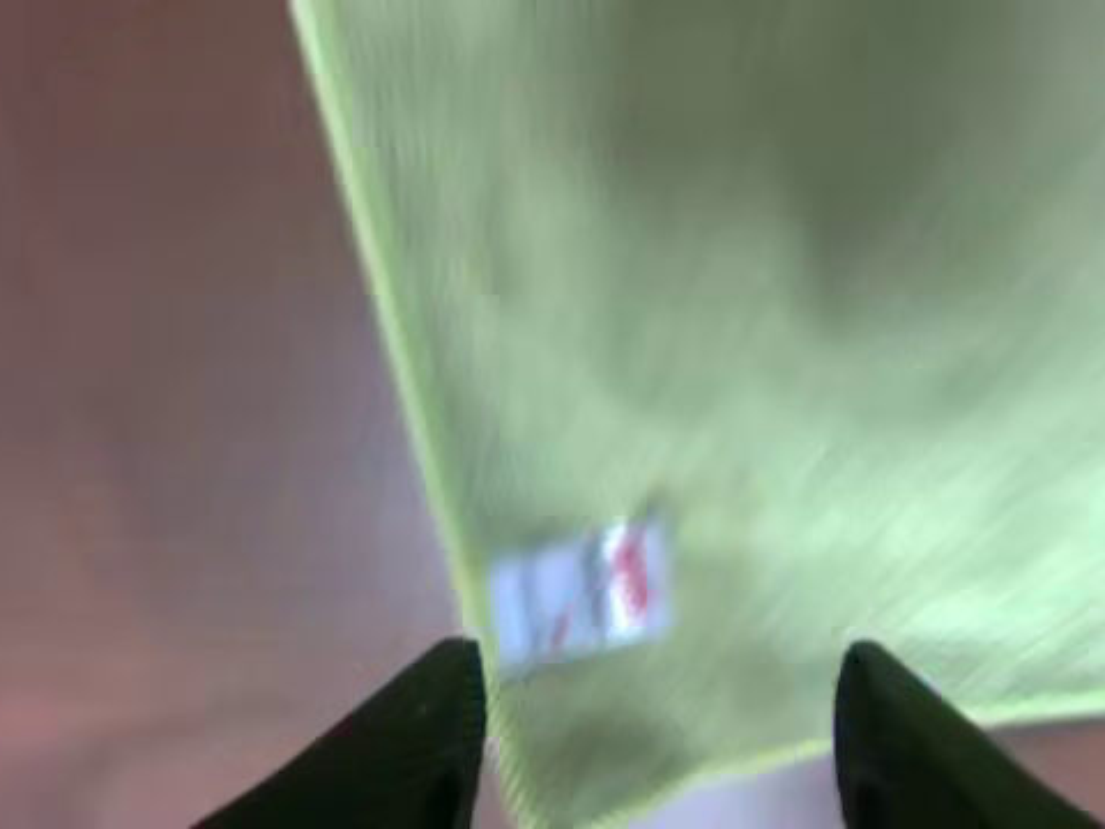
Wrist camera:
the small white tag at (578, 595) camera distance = 16 cm
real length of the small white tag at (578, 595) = 4 cm
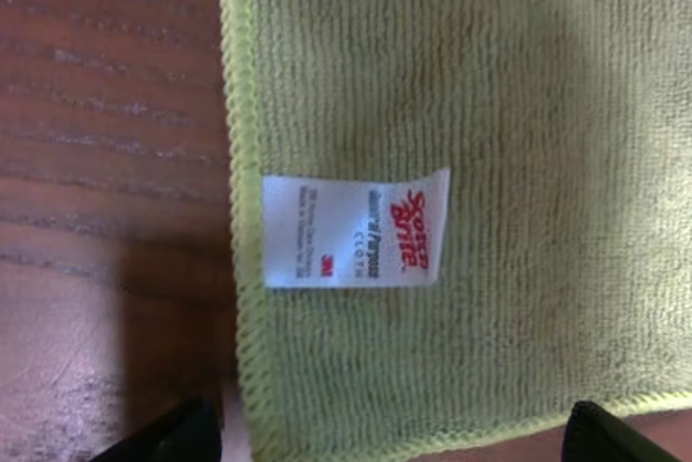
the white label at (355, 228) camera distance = 10 cm
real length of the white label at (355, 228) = 4 cm
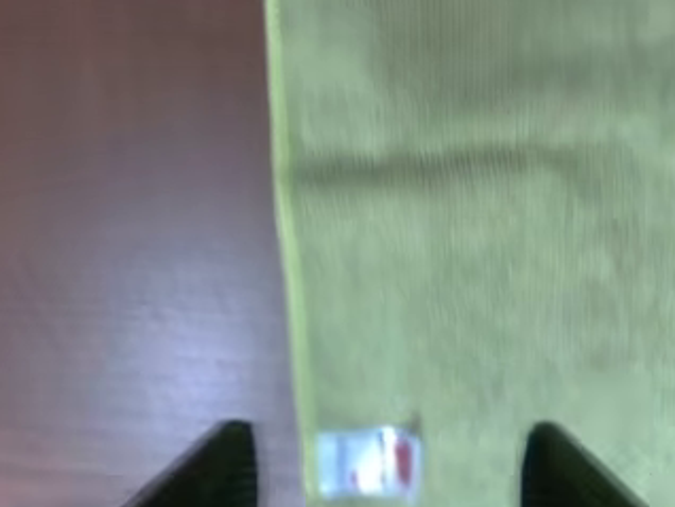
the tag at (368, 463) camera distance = 23 cm
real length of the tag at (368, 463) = 3 cm
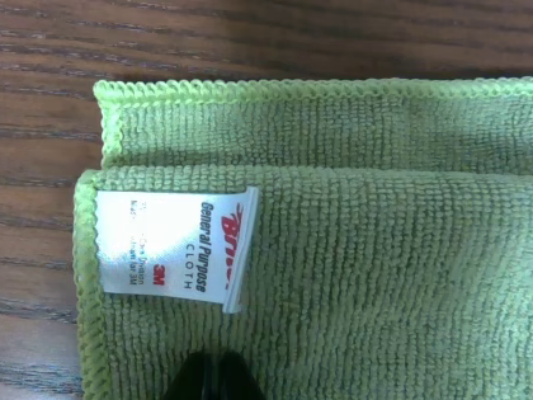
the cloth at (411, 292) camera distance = 9 cm
